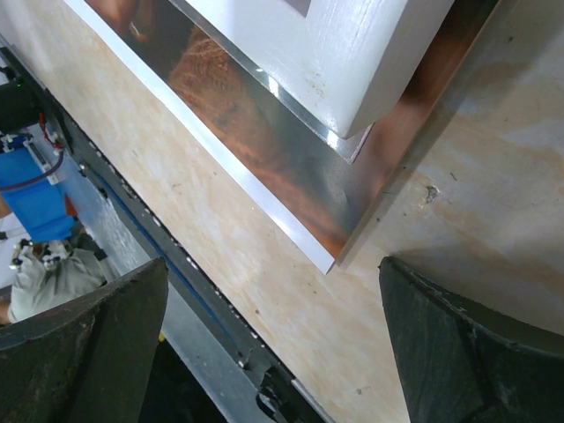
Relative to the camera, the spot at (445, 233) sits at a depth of 0.12 m.
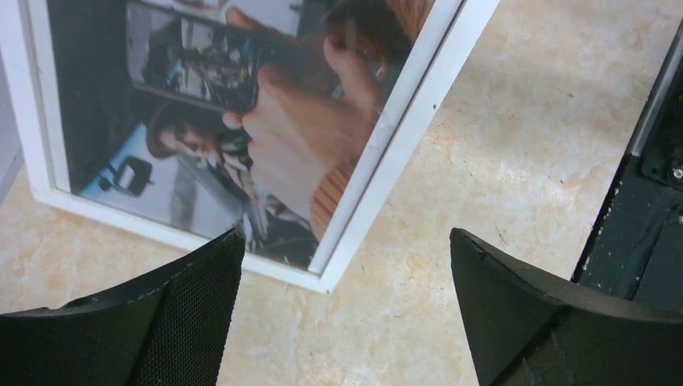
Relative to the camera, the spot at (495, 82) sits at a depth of 0.44 m.
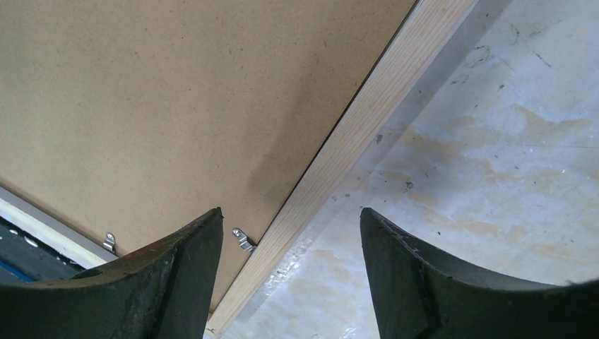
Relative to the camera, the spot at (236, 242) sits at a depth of 0.19 m.
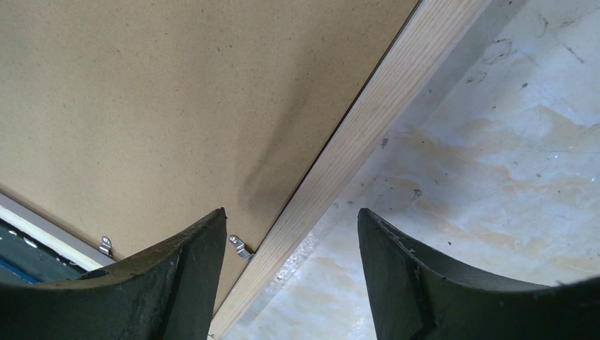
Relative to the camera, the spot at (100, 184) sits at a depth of 0.19 m.
